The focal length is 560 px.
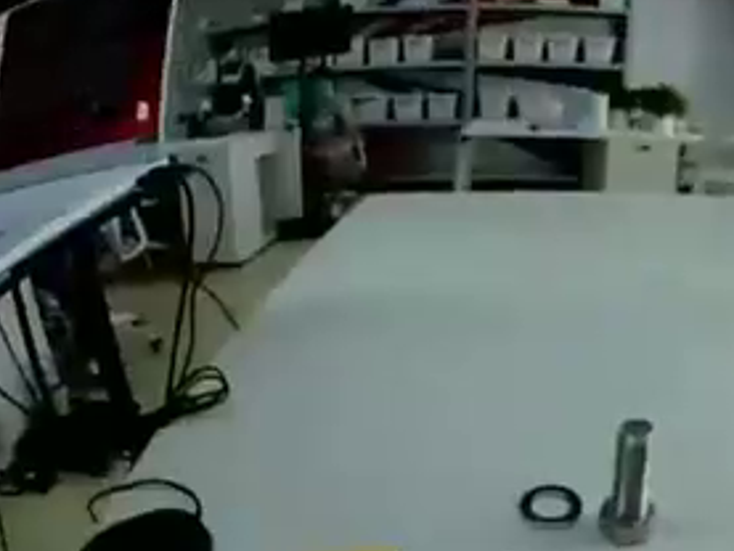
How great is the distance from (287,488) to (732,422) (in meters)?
0.310

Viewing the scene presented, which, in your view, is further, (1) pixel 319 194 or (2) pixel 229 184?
(1) pixel 319 194

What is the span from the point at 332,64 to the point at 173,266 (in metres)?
2.754

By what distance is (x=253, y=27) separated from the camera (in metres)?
5.359

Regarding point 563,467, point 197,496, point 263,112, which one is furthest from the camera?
point 263,112

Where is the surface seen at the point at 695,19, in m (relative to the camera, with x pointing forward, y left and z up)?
(4.348, -2.930, 2.595)

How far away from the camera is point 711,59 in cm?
437.1

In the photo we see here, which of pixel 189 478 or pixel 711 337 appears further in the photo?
pixel 711 337

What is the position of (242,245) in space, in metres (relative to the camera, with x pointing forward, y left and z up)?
(3.658, 0.841, 0.201)

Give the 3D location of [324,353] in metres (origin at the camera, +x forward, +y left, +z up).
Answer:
(0.514, 0.041, -0.069)

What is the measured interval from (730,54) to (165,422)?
225.81 inches

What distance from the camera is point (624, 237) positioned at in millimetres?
780

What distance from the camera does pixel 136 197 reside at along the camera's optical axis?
1.502ft

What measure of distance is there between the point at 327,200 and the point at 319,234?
27.1 cm

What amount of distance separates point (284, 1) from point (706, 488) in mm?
6103

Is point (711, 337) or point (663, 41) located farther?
point (663, 41)

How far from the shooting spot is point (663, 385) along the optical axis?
0.385 m

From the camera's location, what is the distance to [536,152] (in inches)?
202.38

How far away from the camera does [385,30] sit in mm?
5350

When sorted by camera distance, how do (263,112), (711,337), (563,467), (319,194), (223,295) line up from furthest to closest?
(263,112) > (319,194) > (223,295) > (711,337) > (563,467)

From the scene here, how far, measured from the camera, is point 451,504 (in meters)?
0.304

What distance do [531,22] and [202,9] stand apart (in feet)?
11.701

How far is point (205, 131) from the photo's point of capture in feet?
15.868
